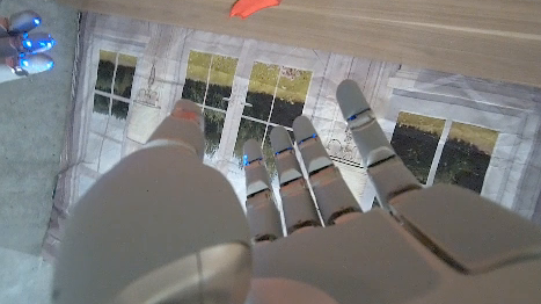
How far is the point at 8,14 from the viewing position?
71.8cm

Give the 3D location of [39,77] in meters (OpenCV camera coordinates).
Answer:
(-0.765, -0.226, 0.821)

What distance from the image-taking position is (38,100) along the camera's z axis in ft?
2.73

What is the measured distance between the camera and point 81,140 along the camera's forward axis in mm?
854

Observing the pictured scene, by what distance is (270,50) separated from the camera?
62.7 cm

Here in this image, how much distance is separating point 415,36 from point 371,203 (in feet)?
0.94

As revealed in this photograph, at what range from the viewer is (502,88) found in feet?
1.65

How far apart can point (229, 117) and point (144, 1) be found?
1.010ft

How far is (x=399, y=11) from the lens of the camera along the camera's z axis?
37.0cm

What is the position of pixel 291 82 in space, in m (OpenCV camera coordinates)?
(0.045, -0.144, 0.610)

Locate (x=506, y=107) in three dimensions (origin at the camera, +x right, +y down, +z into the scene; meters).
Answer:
(0.422, -0.071, 0.500)

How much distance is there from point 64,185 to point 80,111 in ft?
0.84

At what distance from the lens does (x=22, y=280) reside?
89.7 cm

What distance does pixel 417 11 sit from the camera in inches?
14.16

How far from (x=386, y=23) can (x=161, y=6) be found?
0.48 meters

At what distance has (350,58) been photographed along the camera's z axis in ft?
1.89

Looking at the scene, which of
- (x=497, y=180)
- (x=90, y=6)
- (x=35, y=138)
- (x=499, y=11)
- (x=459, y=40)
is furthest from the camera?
(x=35, y=138)

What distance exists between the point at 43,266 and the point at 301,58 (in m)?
1.22

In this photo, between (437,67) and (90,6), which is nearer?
(437,67)

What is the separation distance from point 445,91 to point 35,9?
112.3 centimetres

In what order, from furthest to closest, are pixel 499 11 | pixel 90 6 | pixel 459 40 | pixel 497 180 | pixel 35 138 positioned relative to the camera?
pixel 35 138
pixel 90 6
pixel 497 180
pixel 459 40
pixel 499 11

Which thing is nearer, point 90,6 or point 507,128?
point 507,128

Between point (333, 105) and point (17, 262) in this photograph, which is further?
point (17, 262)
